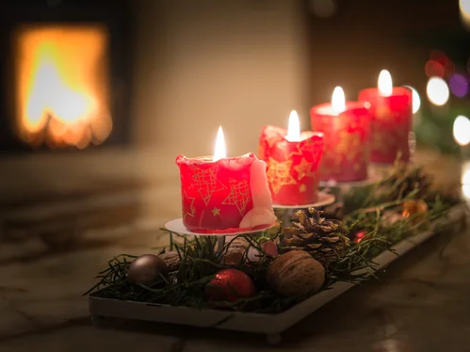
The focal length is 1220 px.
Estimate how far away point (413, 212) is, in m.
1.032
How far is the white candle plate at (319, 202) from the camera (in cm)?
91.6
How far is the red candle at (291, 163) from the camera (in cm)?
90.7
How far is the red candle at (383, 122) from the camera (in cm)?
109.3
